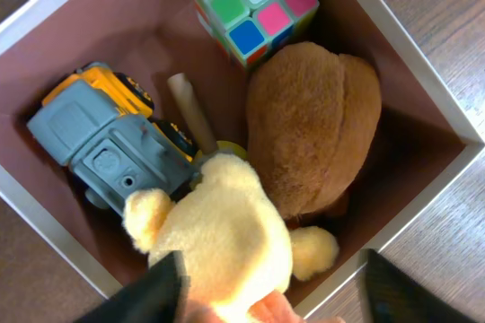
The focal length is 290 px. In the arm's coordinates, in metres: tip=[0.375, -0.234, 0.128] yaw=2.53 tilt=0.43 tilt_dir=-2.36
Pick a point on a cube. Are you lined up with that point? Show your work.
Cube: pixel (270, 16)
Where the gripper would land: (267, 243)
Offset right in the picture ≈ 0.004 m
Offset up in the picture ≈ 0.116 m
Picture right, in the arm's axes = (cos(yaw), sin(yaw)) = (cos(2.53), sin(2.53)) = (-0.819, 0.574)
Picture up, in the arm's axes = (-sin(yaw), cos(yaw)) = (-0.574, -0.819)
Move = offset right × picture right + offset up × picture up = 0.004 × (-0.819, 0.574) + 0.116 × (-0.574, -0.819) = (-0.070, -0.093) m
Goal = tip + move = (0.375, -0.234) + (-0.070, -0.093) = (0.305, -0.327) m
Distance to move = √((-0.070)² + (-0.093)²) = 0.116 m
Lined up (within 0.02 m)? 0.116 ≥ 0.02, so no
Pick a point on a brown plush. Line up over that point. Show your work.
Brown plush: pixel (314, 100)
Where the gripper would land: (267, 243)
Offset right in the picture ≈ 0.026 m
Offset up in the picture ≈ 0.064 m
Picture right, in the arm's axes = (cos(yaw), sin(yaw)) = (cos(2.53), sin(2.53)) = (-0.819, 0.574)
Picture up, in the arm's axes = (-sin(yaw), cos(yaw)) = (-0.574, -0.819)
Move = offset right × picture right + offset up × picture up = 0.026 × (-0.819, 0.574) + 0.064 × (-0.574, -0.819) = (-0.058, -0.037) m
Goal = tip + move = (0.375, -0.234) + (-0.058, -0.037) = (0.317, -0.271) m
Distance to move = √((-0.058)² + (-0.037)²) = 0.069 m
Lined up to begin with (within 0.02 m)? 0.069 ≥ 0.02, so no
